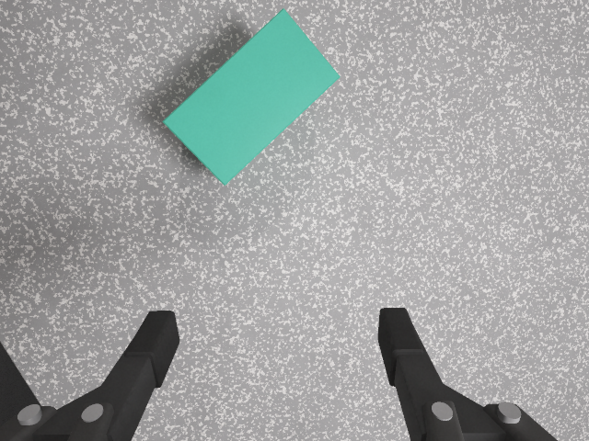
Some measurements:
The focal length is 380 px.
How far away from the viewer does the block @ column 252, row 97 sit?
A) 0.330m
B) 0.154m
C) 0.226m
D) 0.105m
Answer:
C
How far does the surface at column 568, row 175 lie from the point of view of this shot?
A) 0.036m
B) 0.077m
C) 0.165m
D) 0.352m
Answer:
D
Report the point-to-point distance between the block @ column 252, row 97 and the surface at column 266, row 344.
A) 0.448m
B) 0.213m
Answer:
B
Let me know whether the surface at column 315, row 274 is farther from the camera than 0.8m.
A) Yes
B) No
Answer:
B
